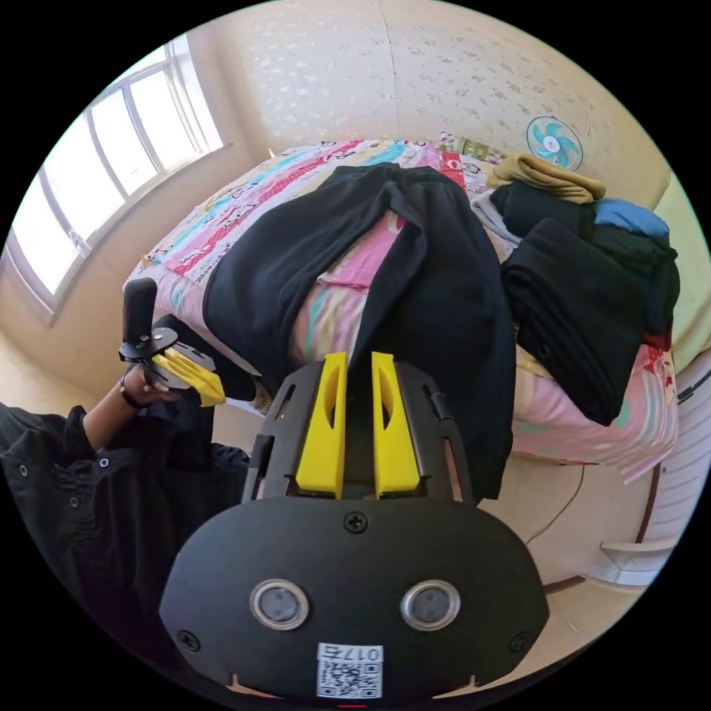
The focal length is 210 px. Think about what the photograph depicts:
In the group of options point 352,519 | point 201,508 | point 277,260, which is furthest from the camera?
point 277,260

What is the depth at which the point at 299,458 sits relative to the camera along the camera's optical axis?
0.216 ft

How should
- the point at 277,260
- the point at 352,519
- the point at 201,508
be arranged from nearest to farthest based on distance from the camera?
the point at 352,519
the point at 201,508
the point at 277,260

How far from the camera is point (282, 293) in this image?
331 mm

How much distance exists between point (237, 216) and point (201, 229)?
0.622 feet

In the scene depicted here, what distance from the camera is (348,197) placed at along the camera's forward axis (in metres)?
0.445

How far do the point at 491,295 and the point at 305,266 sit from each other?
32.7 cm

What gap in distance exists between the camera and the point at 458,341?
26.2 cm

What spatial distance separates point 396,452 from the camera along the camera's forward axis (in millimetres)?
68

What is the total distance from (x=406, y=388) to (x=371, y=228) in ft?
1.468

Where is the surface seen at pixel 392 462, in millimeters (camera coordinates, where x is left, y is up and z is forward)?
(-13, -34, 65)

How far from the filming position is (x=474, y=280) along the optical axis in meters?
0.297

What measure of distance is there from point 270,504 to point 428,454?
5.4 cm

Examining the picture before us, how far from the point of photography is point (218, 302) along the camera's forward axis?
1.197ft

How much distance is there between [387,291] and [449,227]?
0.866ft

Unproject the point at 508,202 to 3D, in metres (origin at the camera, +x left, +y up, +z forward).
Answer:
(-0.325, 0.338, 0.284)

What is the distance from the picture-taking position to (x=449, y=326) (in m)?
0.270

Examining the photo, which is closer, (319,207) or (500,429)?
(500,429)

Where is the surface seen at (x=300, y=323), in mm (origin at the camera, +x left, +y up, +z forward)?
(88, 63, 322)

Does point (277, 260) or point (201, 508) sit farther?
point (277, 260)

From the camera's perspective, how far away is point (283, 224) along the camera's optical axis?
0.420m

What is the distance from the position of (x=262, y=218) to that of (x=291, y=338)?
0.376 m

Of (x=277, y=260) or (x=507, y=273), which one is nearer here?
(x=507, y=273)
